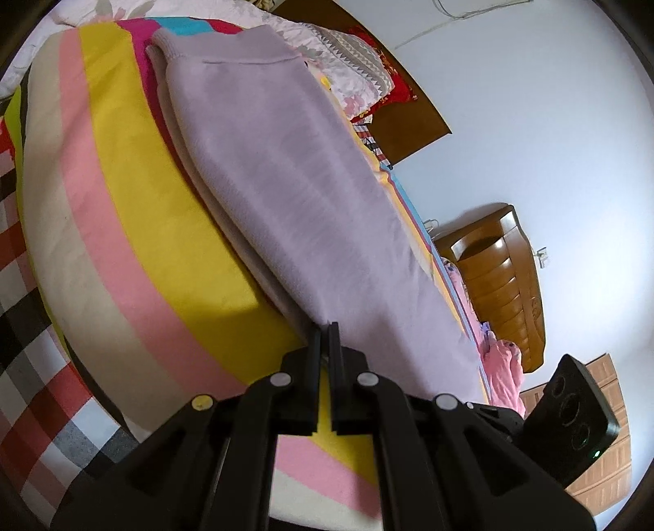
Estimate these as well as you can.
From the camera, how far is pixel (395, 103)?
Roughly 1236 mm
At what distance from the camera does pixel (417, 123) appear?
Roughly 1267 mm
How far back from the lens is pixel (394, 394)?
Roughly 74 mm
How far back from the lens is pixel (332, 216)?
Roughly 174 mm
